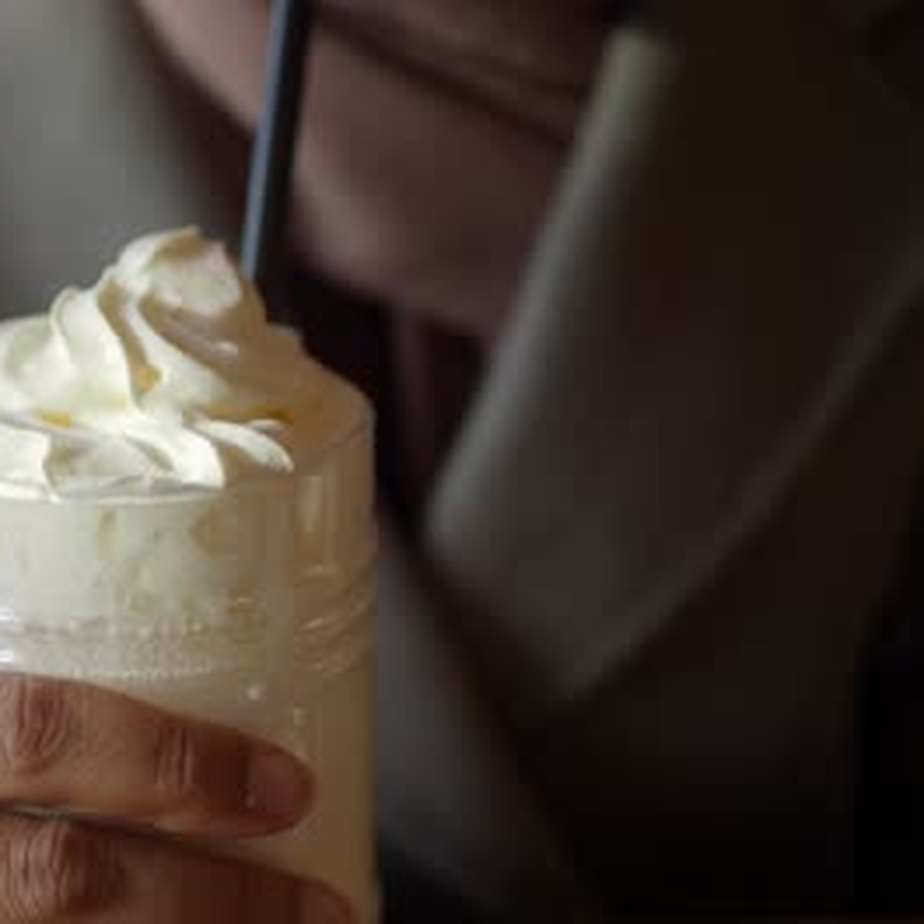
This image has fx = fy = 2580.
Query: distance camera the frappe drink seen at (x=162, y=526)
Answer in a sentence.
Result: Seen from the camera, the frappe drink seen at (x=162, y=526) lies at a depth of 42.0 cm.
